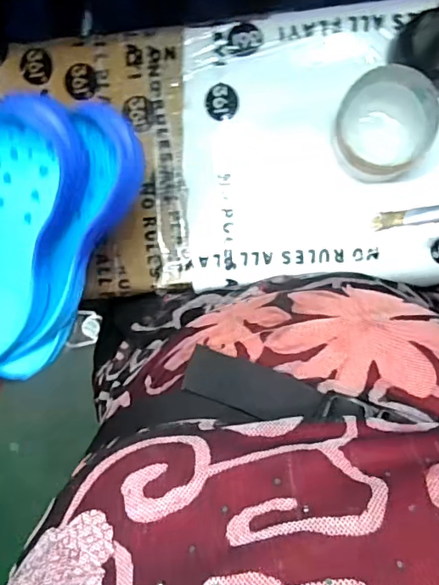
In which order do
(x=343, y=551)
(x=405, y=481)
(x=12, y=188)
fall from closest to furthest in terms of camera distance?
(x=343, y=551)
(x=405, y=481)
(x=12, y=188)

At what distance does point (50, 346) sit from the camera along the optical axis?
45.8cm

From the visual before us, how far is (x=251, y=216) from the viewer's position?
502 mm

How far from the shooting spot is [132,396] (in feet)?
1.29

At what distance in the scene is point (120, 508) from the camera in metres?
0.21

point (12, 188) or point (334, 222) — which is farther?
point (334, 222)

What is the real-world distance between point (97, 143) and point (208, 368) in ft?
0.65

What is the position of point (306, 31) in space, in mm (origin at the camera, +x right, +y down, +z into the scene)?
(81, -235, 491)

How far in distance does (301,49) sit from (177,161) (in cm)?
15.1

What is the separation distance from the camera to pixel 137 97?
518 mm

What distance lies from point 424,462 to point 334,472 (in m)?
0.04

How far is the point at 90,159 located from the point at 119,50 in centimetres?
16.7

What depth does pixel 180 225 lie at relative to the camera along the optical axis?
51.2 cm

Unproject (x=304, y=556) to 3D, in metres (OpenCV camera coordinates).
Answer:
(0.032, 0.099, 0.182)

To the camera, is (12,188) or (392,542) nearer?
(392,542)

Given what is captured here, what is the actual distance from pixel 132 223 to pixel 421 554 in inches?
16.06

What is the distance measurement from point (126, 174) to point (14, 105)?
0.09 meters

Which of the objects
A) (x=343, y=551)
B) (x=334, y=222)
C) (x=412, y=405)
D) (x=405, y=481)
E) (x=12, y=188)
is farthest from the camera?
(x=334, y=222)

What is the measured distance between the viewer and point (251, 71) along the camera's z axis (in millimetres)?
498

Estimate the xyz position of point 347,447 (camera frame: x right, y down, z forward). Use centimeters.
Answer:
(6.0, 7.3, 23.1)

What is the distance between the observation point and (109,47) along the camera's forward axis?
0.52m

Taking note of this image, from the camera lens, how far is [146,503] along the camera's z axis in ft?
0.69

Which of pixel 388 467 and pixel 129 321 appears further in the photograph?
pixel 129 321
